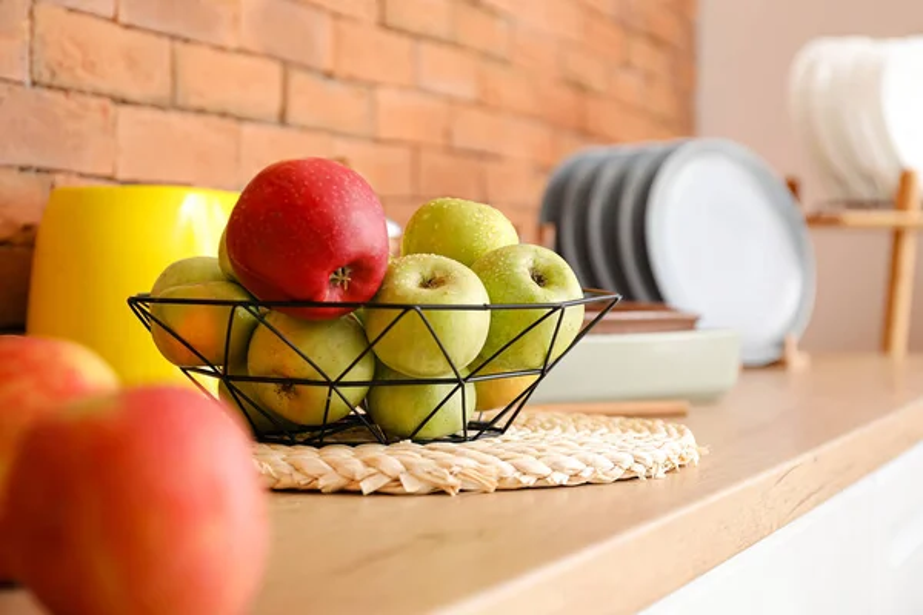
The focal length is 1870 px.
The gray plate @ (731, 245) appears at a camera distance of 1936 millimetres.
Looking through the camera, the red apple @ (308, 236) is about 926 millimetres away.
Looking at the yellow green apple @ (443, 322) and the yellow container, the camera sits closer to the yellow green apple.
Checking the black wire basket against point (260, 140), the one with less depth is the black wire basket.
The round wicker mat has a depth from the camera of 961 millimetres.
The estimated distance from the red apple @ (308, 236) to the gray plate @ (731, 245) is 1071 millimetres.
Straight-line distance, the yellow green apple @ (443, 322) to the black wire basket @ (340, 386): 65 millimetres.
